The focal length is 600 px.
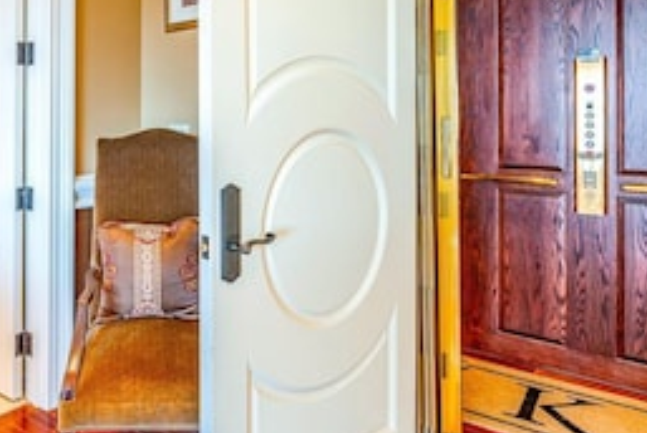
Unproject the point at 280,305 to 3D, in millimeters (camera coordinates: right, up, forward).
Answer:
(-135, -216, 1622)

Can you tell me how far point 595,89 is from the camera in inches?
124

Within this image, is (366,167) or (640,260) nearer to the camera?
(366,167)

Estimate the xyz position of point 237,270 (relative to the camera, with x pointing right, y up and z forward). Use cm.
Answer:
(-22, -12, 145)

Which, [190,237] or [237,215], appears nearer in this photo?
[237,215]

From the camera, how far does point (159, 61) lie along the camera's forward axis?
258cm

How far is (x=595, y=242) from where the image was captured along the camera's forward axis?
3.28 meters

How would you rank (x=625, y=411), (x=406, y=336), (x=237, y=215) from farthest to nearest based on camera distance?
(x=625, y=411) → (x=406, y=336) → (x=237, y=215)

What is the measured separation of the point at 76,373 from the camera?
1781 mm

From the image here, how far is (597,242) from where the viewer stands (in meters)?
3.28

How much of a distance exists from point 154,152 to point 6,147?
67 centimetres

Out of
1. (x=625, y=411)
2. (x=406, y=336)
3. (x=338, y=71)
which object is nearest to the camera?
(x=338, y=71)

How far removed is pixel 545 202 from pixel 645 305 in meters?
0.56

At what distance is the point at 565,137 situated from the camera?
10.7 ft

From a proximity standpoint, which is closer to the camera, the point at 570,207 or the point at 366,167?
the point at 366,167

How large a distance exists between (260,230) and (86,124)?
4.31 feet

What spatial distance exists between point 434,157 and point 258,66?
94 cm

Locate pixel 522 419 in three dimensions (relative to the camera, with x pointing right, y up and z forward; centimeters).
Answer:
(71, -76, 292)

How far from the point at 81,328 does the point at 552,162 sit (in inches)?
94.2

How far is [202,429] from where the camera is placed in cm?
148

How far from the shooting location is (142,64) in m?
2.63

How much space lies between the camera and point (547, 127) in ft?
10.8

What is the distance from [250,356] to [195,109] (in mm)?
1291
